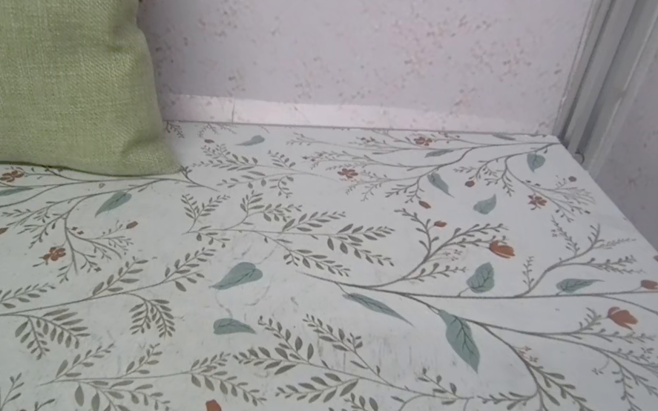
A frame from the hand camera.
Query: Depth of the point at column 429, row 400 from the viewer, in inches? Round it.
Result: 9
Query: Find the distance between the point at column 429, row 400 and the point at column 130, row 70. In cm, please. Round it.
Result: 28
